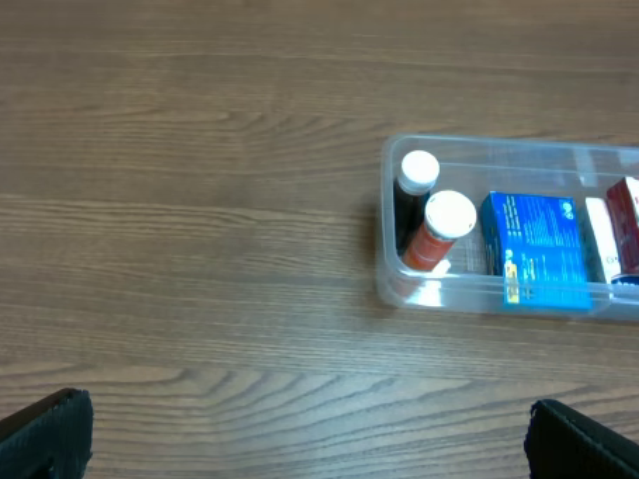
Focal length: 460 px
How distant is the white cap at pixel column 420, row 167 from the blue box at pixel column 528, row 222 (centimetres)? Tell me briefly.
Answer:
It comes to 14.7 cm.
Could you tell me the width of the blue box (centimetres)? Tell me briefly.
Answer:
The blue box: about 8.4 cm.
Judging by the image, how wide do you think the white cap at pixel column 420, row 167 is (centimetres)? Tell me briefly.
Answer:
It's about 2.8 cm across.
